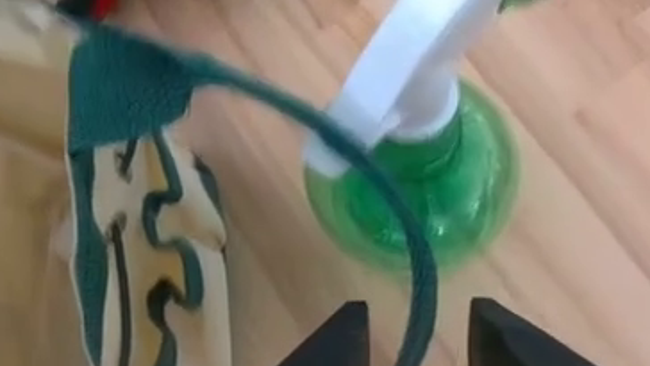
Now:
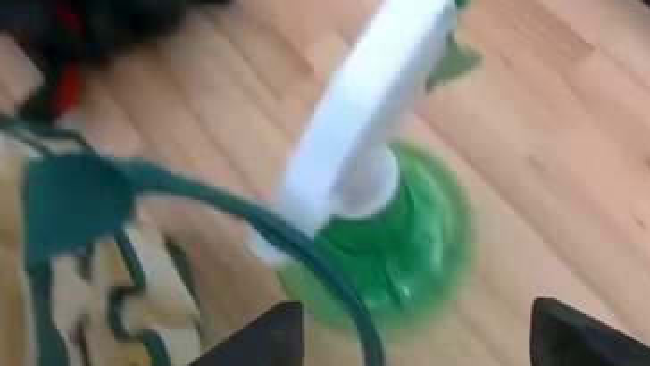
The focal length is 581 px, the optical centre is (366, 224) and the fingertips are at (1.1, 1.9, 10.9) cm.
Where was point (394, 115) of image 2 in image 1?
[465, 32]
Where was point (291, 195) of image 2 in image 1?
[351, 105]
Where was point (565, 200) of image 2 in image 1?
[609, 157]
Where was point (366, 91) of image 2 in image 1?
[439, 3]
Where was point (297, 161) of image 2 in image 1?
[357, 73]
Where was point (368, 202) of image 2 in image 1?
[424, 127]
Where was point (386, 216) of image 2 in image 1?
[439, 144]
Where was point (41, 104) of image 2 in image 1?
[78, 5]
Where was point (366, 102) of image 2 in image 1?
[438, 15]
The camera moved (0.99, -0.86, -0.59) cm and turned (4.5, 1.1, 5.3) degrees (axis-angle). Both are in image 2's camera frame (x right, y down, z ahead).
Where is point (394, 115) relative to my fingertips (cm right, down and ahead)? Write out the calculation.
Same point in image 1: (465, 32)
Lens distortion: small
Without the rotation = (465, 32) rotated by (-4.5, -1.1, -5.3) degrees = (436, 74)
Shift in x = 436 - 394 = 42 px
Pixels from centre = 436 - 366 = 70 px
Depth = (focal length * move right - pixels from centre * move ahead) / shift = (581 * 0.99 - 70 * (-0.59)) / 42 = (575.19 - (-41.3)) / 42 = 616.49 / 42 = 14.7 cm
Right of the camera = (x - centre x) * depth / focal length = (394 - 366) * 14.7 / 581 = 0.7 cm
Down from the camera = (y - centre y) * depth / focal length = (115 - 224) * 14.7 / 581 = -2.8 cm
From the fingertips = (right, down, depth) - fingertips = (0.7, -2.8, 14.7) - (1.1, 1.9, 10.9) = (-0.4, -4.7, 3.8) cm
Would the fingertips close on that exact spot? no
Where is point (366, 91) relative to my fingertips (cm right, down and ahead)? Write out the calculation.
Same point in image 1: (439, 3)
Lens distortion: small
Without the rotation = (439, 3) rotated by (-4.5, -1.1, -5.3) degrees = (408, 49)
Shift in x = 408 - 366 = 42 px
Pixels from centre = 408 - 366 = 42 px
Depth = (focal length * move right - pixels from centre * move ahead) / shift = (581 * 0.99 - 42 * (-0.59)) / 42 = (575.19 - (-24.78)) / 42 = 599.97 / 42 = 14.3 cm
Right of the camera = (x - centre x) * depth / focal length = (366 - 366) * 14.3 / 581 = 0.0 cm
Down from the camera = (y - centre y) * depth / focal length = (91 - 224) * 14.3 / 581 = -3.3 cm
From the fingertips = (right, down, depth) - fingertips = (0.0, -3.3, 14.3) - (1.1, 1.9, 10.9) = (-1.1, -5.2, 3.4) cm
Would the fingertips close on that exact spot? no
